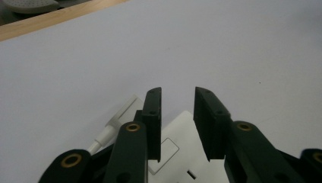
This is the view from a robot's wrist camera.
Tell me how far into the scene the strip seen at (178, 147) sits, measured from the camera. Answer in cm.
13.8cm.
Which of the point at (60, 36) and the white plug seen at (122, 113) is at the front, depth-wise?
The white plug seen at (122, 113).
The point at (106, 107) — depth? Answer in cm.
18.9cm.
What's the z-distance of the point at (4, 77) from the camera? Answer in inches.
8.4in.
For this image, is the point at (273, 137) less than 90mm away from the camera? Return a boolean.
False
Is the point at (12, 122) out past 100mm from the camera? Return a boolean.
True
